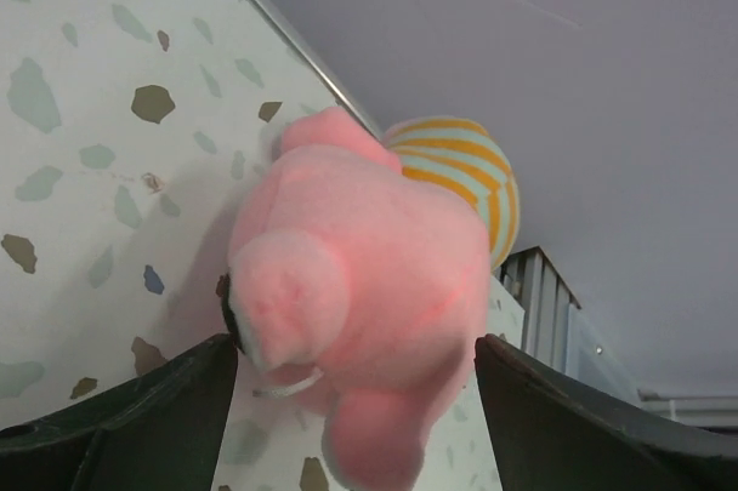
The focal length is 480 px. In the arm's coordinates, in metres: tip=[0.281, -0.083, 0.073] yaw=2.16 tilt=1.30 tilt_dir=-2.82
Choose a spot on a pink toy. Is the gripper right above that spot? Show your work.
Pink toy: pixel (358, 280)
Where the gripper would land: (354, 345)
Offset right in the image ≈ -0.010 m
Offset up in the image ≈ 0.015 m
Image right, in the arm's axes = (cos(yaw), sin(yaw)) = (cos(2.16), sin(2.16)) = (-0.556, 0.831)
Image up, in the arm's axes = (-sin(yaw), cos(yaw)) = (-0.831, -0.556)
Move = offset right × image right + offset up × image up = -0.010 × (-0.556, 0.831) + 0.015 × (-0.831, -0.556) = (-0.007, -0.017) m
New position = tip + move = (0.281, -0.083) + (-0.007, -0.017) = (0.274, -0.100) m
Distance to move = √((-0.007)² + (-0.017)²) = 0.018 m
Lined up (within 0.02 m)? 0.018 < 0.02, so yes
